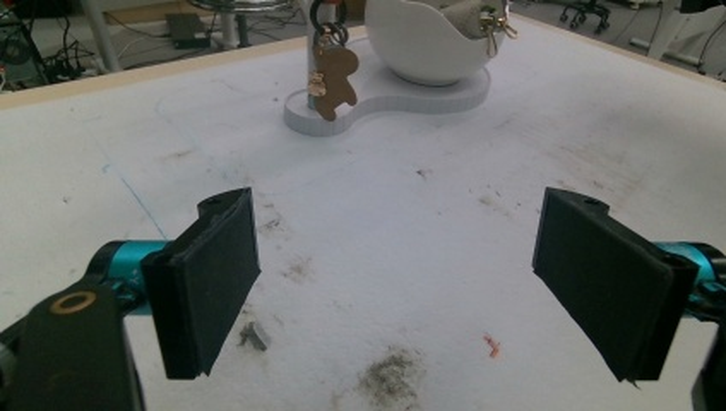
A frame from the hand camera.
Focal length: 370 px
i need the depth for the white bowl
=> About 32.0 cm.
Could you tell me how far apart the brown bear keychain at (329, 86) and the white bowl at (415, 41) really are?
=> Somewhere around 9.8 cm.
